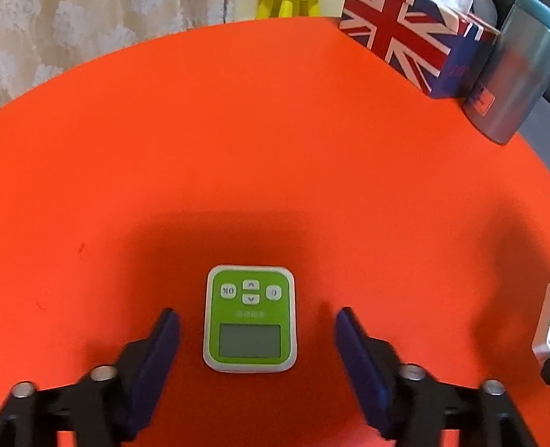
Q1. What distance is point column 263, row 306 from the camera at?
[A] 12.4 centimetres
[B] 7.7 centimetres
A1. [A]

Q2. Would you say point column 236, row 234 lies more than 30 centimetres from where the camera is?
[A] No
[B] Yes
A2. [A]

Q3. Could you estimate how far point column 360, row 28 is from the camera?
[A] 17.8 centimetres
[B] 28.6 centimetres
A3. [B]

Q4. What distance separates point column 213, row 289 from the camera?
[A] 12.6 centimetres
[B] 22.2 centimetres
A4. [A]

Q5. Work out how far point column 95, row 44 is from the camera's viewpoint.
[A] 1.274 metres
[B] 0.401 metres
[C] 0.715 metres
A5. [C]

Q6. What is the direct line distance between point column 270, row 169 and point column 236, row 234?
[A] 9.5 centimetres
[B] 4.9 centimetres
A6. [B]

